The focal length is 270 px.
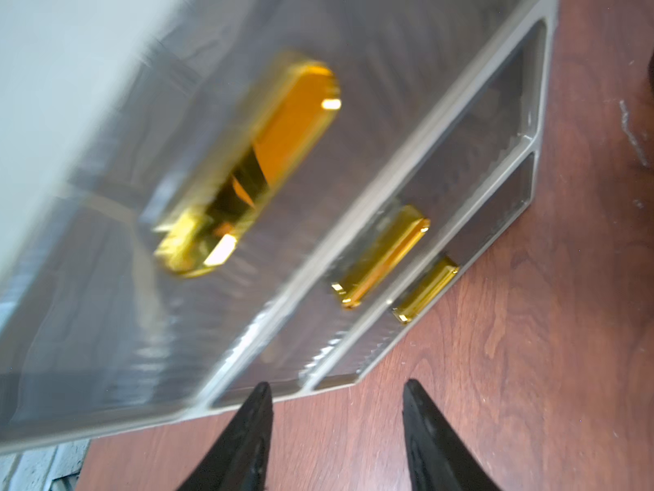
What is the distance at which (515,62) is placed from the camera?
4.04 inches

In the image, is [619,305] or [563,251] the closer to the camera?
[619,305]

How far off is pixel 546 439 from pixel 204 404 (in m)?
0.20

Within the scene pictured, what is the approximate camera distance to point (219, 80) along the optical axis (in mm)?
64

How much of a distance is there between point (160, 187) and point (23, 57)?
0.03 meters

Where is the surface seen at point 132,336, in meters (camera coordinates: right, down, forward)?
(-0.061, 0.027, 0.091)

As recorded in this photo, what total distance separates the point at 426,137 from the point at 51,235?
0.11 metres

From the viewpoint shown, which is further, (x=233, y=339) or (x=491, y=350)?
(x=491, y=350)

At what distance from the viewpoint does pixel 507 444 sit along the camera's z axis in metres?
0.18

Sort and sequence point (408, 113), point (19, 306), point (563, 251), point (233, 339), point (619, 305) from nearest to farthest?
point (19, 306) < point (408, 113) < point (233, 339) < point (619, 305) < point (563, 251)

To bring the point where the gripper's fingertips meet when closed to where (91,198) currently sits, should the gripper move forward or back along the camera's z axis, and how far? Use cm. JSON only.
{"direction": "back", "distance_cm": 2.9}

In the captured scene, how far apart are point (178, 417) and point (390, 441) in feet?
0.55

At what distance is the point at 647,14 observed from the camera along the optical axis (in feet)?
0.64

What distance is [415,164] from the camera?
0.325 feet

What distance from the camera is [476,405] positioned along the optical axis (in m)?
0.19

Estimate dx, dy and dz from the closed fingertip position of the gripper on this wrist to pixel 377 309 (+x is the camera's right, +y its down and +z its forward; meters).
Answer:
(0.023, -0.016, 0.060)

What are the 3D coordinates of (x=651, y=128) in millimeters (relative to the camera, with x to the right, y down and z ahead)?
(224, -75, 177)

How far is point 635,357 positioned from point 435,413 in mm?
174

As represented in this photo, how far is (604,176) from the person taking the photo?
18.4cm

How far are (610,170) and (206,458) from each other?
0.27m

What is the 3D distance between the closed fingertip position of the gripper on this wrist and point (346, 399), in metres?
0.17

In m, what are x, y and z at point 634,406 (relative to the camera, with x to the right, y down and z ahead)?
(0.177, 0.086, 0.150)

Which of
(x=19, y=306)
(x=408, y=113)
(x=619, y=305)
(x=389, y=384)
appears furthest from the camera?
(x=389, y=384)

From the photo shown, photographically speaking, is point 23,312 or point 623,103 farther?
point 623,103

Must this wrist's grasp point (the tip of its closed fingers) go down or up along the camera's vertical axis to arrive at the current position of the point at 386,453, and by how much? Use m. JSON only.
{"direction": "down", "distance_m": 0.103}

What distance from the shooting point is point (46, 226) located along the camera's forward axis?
6.5 cm

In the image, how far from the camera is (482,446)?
0.602 ft
